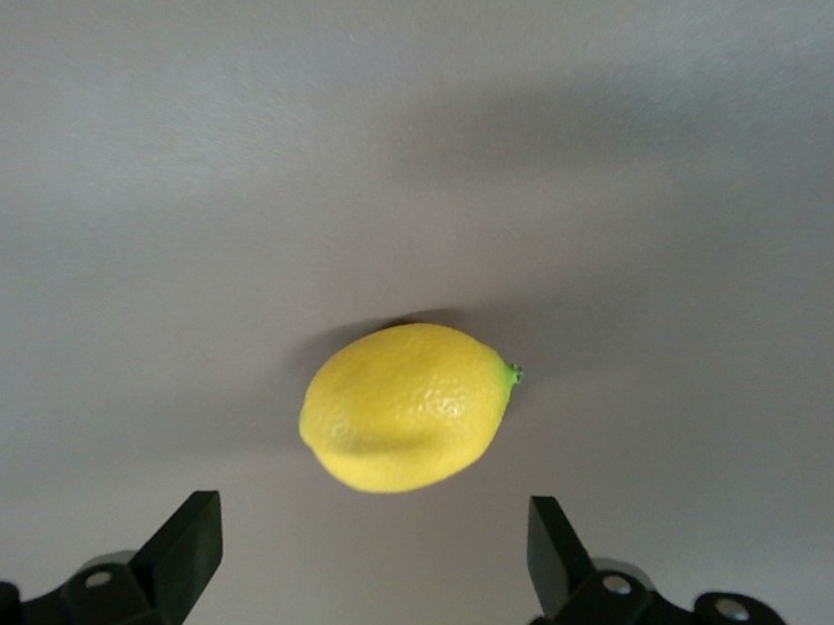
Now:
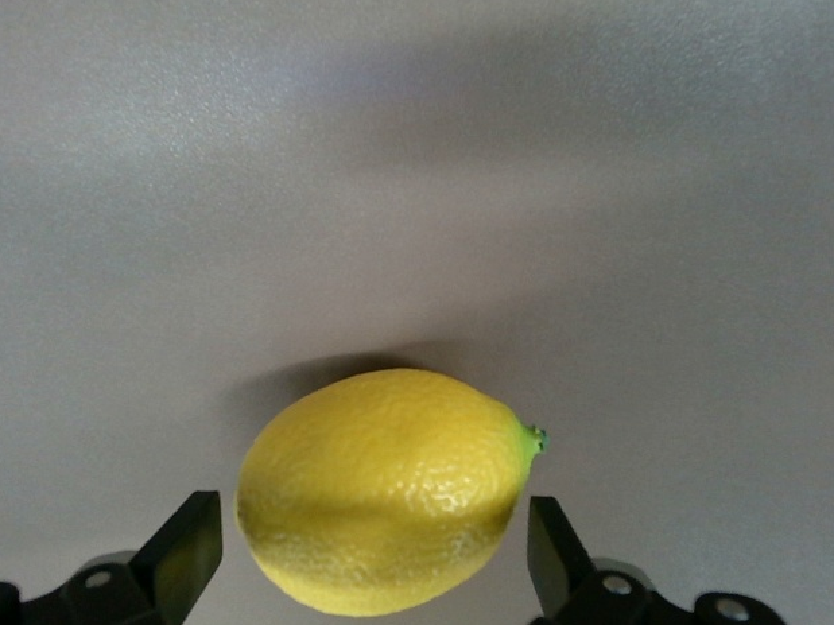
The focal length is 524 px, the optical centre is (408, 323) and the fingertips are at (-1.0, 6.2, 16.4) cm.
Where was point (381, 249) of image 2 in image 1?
[406, 241]
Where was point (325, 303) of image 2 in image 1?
[364, 280]
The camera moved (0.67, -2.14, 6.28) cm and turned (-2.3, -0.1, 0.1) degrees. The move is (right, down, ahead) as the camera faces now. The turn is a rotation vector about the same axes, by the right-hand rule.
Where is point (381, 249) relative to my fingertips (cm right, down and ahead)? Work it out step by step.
Match in image 1: (406, 241)
Lens distortion: small
Without the rotation = (406, 241) rotated by (2.3, 0.1, -0.1) degrees = (407, 219)
Shift in y = 219 - 249 = -30 px
Pixels from centre = 219 - 323 = -104 px
Depth = (focal length * move down - pixels from centre * move ahead) / shift = (524 * (-2.14) - (-104) * 6.28) / (-30) = (-1121.36 - (-653.12)) / (-30) = -468.24 / (-30) = 15.6 cm
Right of the camera = (x - centre x) * depth / focal length = (381 - 408) * 15.6 / 524 = -0.8 cm
Down from the camera = (y - centre y) * depth / focal length = (249 - 323) * 15.6 / 524 = -2.2 cm
Offset = (right, down, depth) - fingertips = (-0.8, -2.2, 15.6) - (-1.0, 6.2, 16.4) = (0.2, -8.4, -0.8) cm
If I closed now, would that point be between the fingertips? no
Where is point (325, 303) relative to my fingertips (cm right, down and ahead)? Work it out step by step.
Match in image 1: (364, 280)
Lens distortion: small
Without the rotation = (364, 280) rotated by (2.3, 0.1, -0.1) degrees = (365, 259)
Shift in y = 259 - 303 = -44 px
Pixels from centre = 259 - 323 = -64 px
Depth = (focal length * move down - pixels from centre * move ahead) / shift = (524 * (-2.14) - (-64) * 6.28) / (-44) = (-1121.36 - (-401.92)) / (-44) = -719.44 / (-44) = 16.4 cm
Right of the camera = (x - centre x) * depth / focal length = (325 - 408) * 16.4 / 524 = -2.6 cm
Down from the camera = (y - centre y) * depth / focal length = (303 - 323) * 16.4 / 524 = -0.6 cm
Offset = (right, down, depth) - fingertips = (-2.6, -0.6, 16.4) - (-1.0, 6.2, 16.4) = (-1.6, -6.8, 0.0) cm
If I closed now, would that point be between the fingertips? no
